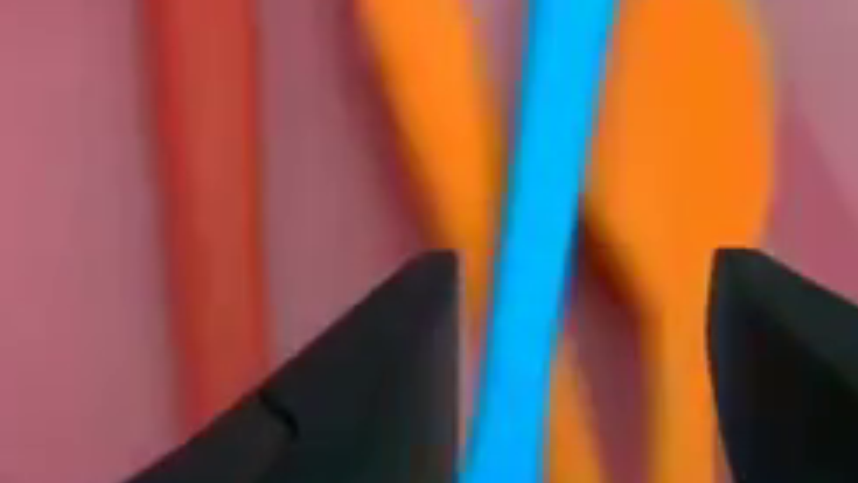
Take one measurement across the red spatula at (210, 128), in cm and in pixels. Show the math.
True size ≈ 1.6 cm
Endpoints: (153, 133), (261, 125)
Apparent size = √((261 − 153)² + (133 − 125)²) = 108 px
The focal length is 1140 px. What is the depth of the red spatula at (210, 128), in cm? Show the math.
Distance = focal length × true size / apparent size = 1140 × 1.6 / 108 = 16.9 cm
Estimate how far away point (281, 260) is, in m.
0.174
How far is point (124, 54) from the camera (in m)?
0.178
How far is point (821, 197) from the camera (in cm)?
21.1
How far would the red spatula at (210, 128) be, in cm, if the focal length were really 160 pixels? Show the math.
Distance = focal length × true size / apparent size = 160 × 1.6 / 108 = 2.4 cm
